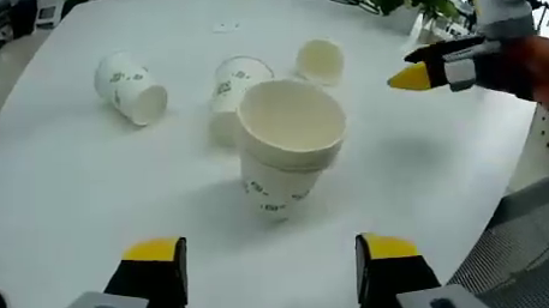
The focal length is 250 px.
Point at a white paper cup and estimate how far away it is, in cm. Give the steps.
Location: (237, 73)
Edges: (210, 132), (254, 57)
Apparent span = √((254 − 210)² + (132 − 57)²) = 87 px
True span ≈ 9.7 cm
Depth = focal length × true span ÷ apparent span = 250 × 9.7 ÷ 87 = 27.9 cm
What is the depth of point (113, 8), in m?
0.653
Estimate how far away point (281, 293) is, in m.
0.160
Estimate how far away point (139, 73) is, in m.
0.259
